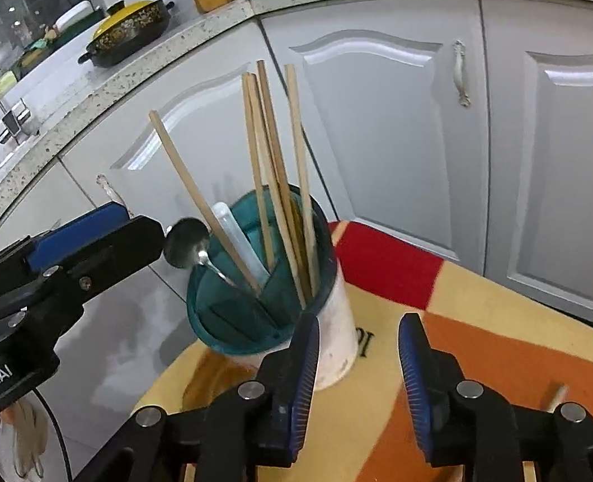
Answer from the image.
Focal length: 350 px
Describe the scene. A container with a green inside holds wooden chopsticks, a metal spoon and a whitish handle on a red, orange and yellow surface. Black gripper fingers reach in from the bottom, and another black gripper or arm is at the left. White cabinets and a speckled countertop are in the background.
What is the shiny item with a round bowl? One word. Spoon
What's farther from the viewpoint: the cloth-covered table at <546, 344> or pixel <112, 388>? pixel <112, 388>
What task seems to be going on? Putting utensils in a holder
